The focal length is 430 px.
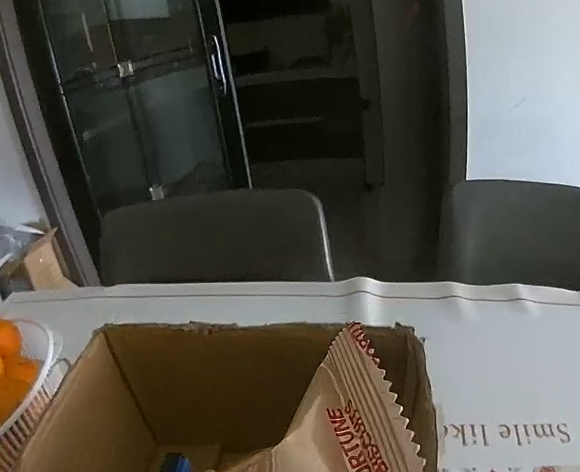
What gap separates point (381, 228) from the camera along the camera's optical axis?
5.628 ft

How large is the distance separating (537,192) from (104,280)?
71.7 cm

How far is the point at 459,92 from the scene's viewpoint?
1199 mm

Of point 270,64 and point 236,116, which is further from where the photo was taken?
point 270,64

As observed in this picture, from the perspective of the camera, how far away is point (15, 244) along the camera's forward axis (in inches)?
58.27

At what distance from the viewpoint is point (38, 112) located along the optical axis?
146.1cm

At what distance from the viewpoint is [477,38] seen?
3.660 ft

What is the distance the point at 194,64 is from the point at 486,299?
1.226 meters

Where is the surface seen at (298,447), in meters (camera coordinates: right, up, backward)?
(0.002, -0.039, -0.073)

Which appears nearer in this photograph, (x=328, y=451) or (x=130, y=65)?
(x=328, y=451)

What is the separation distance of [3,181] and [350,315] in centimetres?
166.0

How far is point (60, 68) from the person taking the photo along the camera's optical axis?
4.675ft

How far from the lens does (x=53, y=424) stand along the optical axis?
227 millimetres

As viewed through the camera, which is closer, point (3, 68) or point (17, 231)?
point (3, 68)

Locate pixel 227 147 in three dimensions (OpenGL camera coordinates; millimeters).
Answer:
(-210, 315, -1494)

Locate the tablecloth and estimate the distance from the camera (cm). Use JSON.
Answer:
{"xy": [531, 359], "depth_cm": 42.7}

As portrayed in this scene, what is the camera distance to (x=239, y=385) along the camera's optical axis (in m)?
0.305

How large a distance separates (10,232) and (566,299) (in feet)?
5.853
